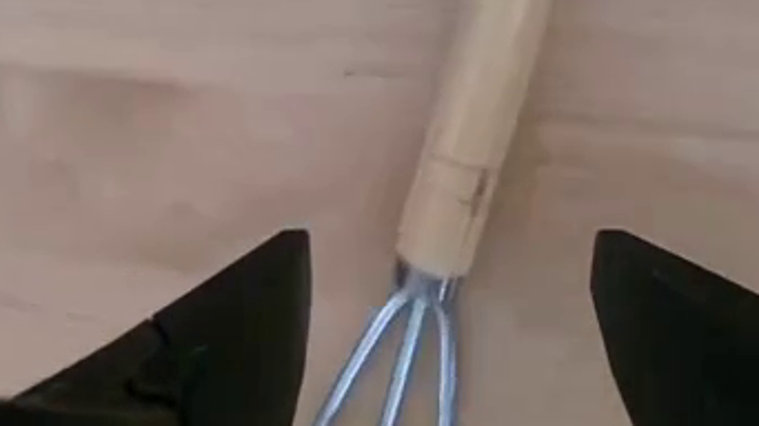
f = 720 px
Along the tool axis, the hand rake at (458, 160) sits beyond the tool tip by 0.043 meters.
